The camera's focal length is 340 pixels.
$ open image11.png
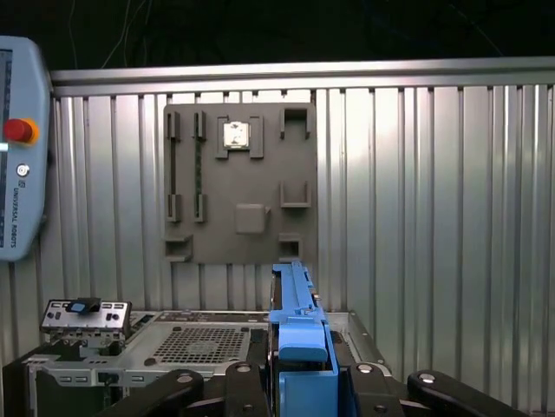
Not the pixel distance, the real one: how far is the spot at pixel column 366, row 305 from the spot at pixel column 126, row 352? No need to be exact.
12 inches
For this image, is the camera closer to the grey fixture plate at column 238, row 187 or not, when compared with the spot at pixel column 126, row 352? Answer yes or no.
no
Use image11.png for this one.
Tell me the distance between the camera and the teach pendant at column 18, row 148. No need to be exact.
18 inches
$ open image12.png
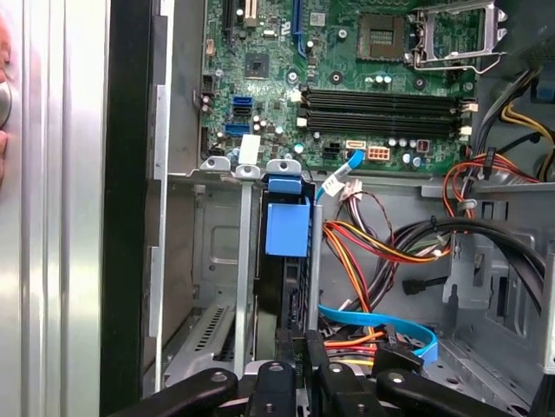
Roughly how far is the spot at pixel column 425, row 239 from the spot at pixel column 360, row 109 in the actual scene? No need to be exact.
5 inches
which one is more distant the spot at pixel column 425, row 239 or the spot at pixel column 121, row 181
the spot at pixel column 425, row 239
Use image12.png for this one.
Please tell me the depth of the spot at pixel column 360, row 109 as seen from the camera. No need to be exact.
12 inches
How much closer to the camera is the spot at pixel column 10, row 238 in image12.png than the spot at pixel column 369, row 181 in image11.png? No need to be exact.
5 inches
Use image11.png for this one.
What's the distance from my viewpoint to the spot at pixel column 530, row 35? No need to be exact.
50 inches
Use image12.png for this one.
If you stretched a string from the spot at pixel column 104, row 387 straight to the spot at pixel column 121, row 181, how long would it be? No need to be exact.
4 inches
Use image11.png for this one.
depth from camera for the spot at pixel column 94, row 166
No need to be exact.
19 inches
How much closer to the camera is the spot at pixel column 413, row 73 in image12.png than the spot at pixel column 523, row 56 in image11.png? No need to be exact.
38 inches
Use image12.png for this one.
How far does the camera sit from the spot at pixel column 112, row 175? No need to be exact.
6 inches
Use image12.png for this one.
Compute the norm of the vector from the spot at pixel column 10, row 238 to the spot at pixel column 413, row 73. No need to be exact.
16 inches
